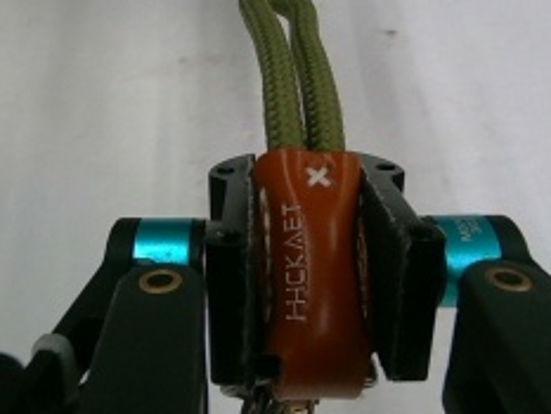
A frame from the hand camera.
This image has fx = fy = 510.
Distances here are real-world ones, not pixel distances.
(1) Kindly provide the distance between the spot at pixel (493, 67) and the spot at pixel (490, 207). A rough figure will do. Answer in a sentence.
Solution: Measured point to point, the spot at pixel (493, 67) and the spot at pixel (490, 207) are 0.09 meters apart.
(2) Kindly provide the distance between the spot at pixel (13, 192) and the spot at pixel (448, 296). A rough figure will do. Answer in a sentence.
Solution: Measured point to point, the spot at pixel (13, 192) and the spot at pixel (448, 296) are 0.20 meters apart.
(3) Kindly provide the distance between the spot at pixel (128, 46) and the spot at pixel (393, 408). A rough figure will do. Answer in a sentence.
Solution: Measured point to point, the spot at pixel (128, 46) and the spot at pixel (393, 408) are 0.21 meters apart.
